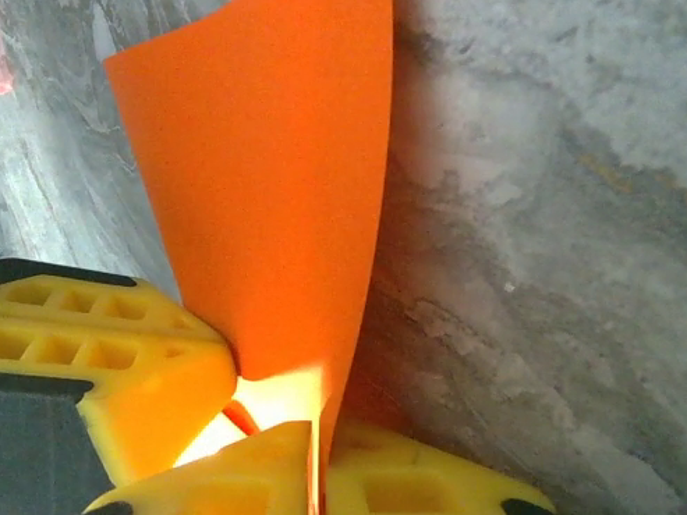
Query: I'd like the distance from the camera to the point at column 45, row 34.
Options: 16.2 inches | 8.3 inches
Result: 8.3 inches
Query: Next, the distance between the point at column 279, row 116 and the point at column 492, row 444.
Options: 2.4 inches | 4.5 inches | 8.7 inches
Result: 2.4 inches
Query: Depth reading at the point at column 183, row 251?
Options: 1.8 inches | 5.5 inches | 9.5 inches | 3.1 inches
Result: 5.5 inches
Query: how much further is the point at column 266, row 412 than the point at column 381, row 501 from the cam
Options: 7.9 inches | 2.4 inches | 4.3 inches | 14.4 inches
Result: 2.4 inches
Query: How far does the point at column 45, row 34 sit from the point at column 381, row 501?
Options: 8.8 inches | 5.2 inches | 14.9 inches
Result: 8.8 inches
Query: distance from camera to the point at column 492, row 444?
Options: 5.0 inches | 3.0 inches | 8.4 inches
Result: 3.0 inches
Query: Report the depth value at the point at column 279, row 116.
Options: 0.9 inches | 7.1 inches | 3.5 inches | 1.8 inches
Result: 3.5 inches
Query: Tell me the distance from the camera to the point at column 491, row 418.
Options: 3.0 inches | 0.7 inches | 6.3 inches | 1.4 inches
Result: 3.0 inches
